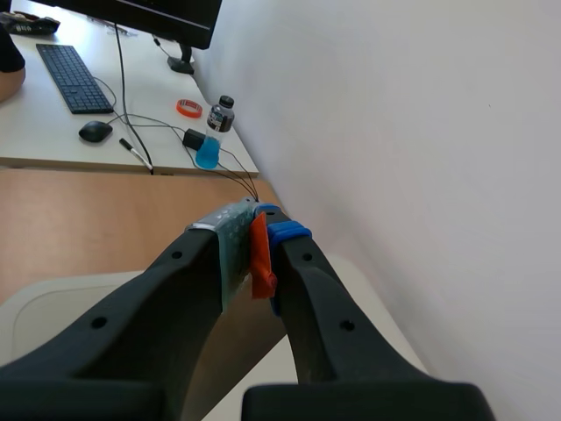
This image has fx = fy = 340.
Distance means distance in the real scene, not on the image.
measured distance the spot at pixel (133, 301) to the spot at pixel (269, 240) = 4.5 cm.
the spot at pixel (463, 304) z distance from camera = 61.8 cm.
the spot at pixel (468, 231) depth value = 60.7 cm.
the spot at pixel (184, 58) depth (from camera) = 144.3 cm.
depth at the spot at pixel (216, 232) = 10.3 cm.
